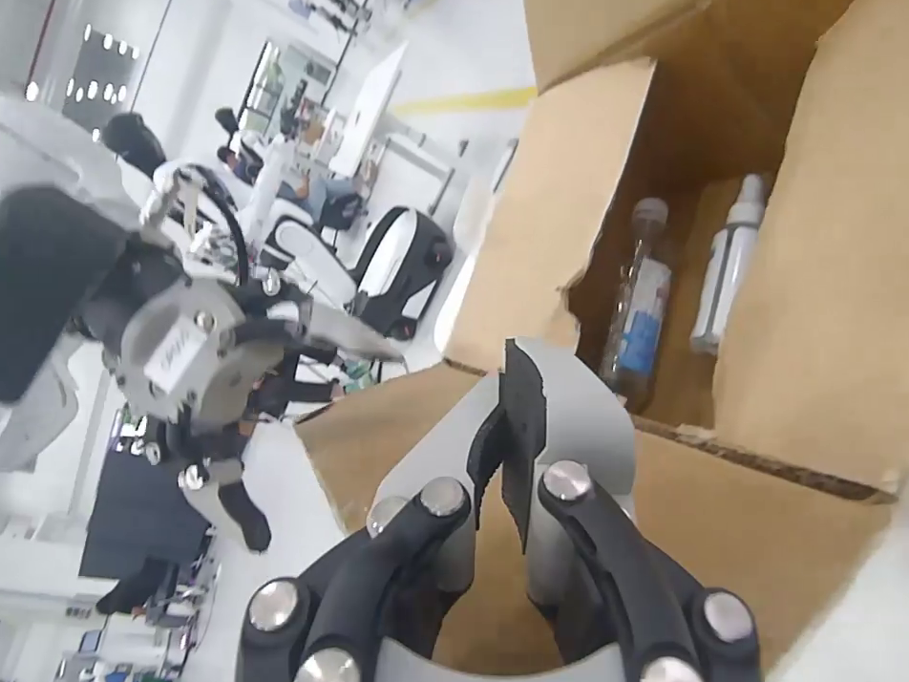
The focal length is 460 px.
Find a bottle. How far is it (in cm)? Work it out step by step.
Location: (631, 345)
Endpoints: (617, 299), (665, 308)
Apparent span = sqrt((665 - 617)^2 + (308 - 299)^2) = 49 px
Actual span ≈ 3.9 cm
Depth = focal length * actual span / apparent span = 460 * 3.9 / 49 = 36.6 cm
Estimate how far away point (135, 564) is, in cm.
483.0
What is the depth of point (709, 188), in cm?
39.7
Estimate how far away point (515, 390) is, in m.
0.11
